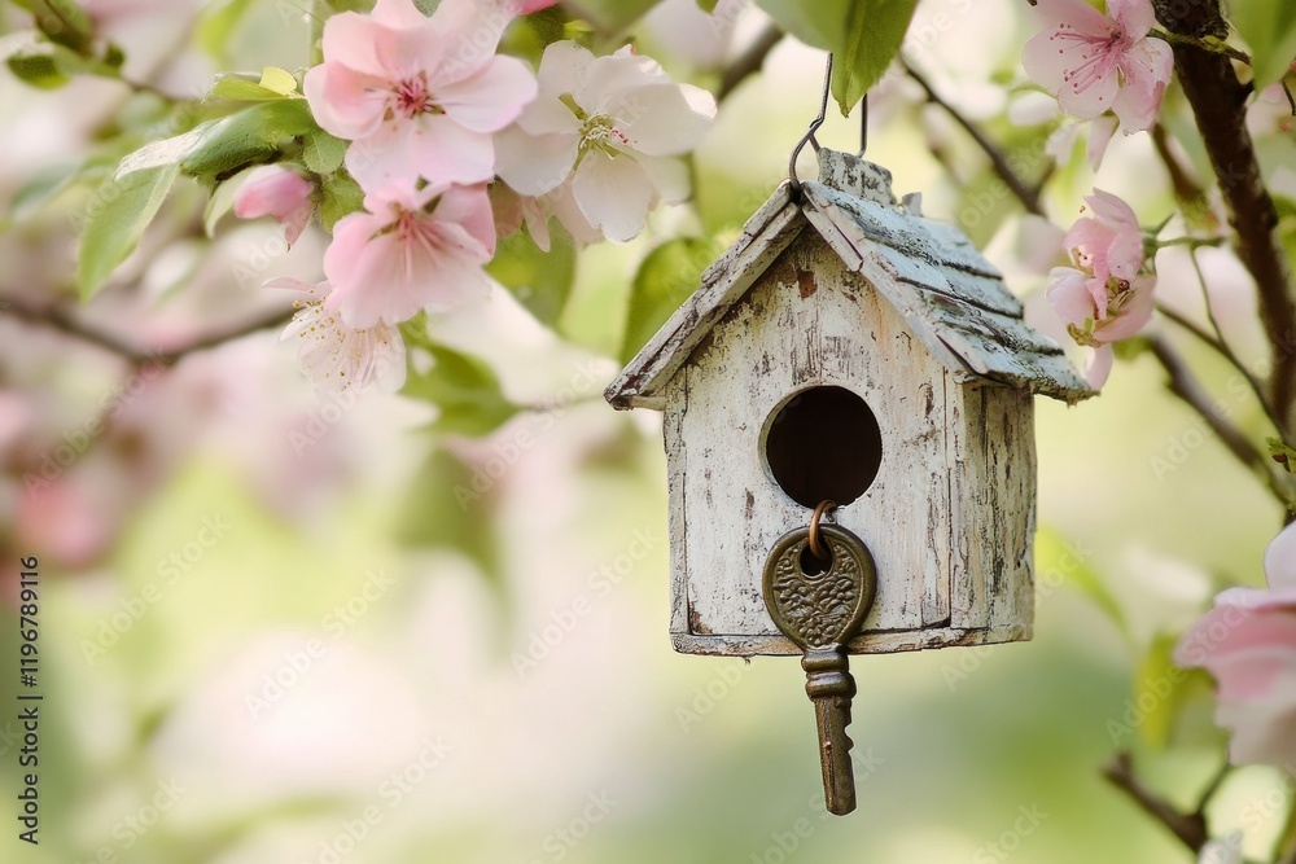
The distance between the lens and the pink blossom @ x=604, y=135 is 46.8cm.
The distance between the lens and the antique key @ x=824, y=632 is 47.4cm.
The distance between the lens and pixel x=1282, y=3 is 40.4cm.
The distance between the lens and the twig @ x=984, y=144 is 57.0cm.
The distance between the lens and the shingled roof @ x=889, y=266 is 46.6cm.
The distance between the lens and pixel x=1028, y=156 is 65.6cm.
